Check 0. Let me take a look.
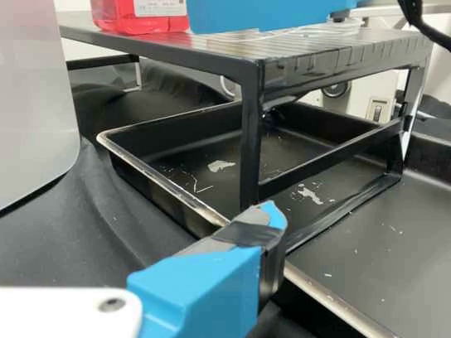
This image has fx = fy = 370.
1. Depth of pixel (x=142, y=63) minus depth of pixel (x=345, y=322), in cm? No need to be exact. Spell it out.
Sixty-one centimetres.
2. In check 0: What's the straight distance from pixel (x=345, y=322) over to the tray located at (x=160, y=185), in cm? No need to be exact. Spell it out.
Eighteen centimetres.
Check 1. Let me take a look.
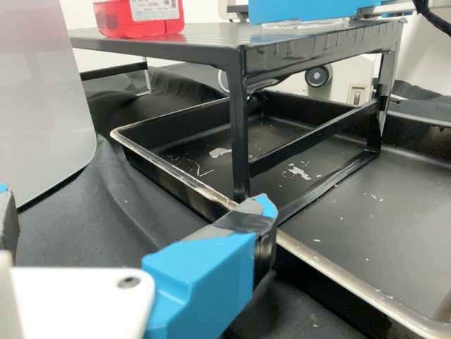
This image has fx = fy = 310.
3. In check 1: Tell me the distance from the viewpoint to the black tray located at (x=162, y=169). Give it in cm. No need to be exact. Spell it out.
Thirty-one centimetres.
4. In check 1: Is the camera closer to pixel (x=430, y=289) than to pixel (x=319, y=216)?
Yep.
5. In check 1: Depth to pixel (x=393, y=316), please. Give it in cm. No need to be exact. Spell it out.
Fifteen centimetres.
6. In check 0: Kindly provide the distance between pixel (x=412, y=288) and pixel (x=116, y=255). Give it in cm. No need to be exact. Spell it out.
Twenty-one centimetres.
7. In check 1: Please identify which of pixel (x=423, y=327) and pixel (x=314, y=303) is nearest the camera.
Pixel (x=423, y=327).
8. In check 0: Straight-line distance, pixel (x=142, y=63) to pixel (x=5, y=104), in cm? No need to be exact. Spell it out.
Fifty-one centimetres.
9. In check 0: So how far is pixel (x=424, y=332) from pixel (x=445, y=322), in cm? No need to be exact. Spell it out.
Two centimetres.
